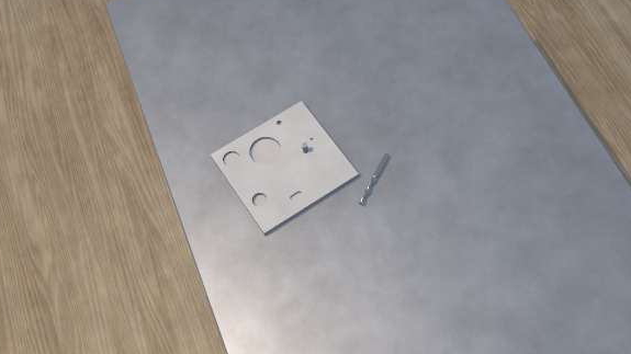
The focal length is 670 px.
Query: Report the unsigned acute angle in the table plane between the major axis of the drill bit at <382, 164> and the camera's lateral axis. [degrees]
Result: 63
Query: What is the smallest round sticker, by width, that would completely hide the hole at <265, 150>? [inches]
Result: 1.7
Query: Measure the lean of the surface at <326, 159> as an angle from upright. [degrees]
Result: 90
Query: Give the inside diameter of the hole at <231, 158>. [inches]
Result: 0.9
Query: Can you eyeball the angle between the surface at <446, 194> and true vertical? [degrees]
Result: 90
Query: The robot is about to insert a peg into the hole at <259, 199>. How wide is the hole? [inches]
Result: 0.8
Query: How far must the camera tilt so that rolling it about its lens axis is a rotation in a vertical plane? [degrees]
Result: 64
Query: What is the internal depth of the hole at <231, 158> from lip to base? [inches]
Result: 0.2
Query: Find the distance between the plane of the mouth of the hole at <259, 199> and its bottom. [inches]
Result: 0.3
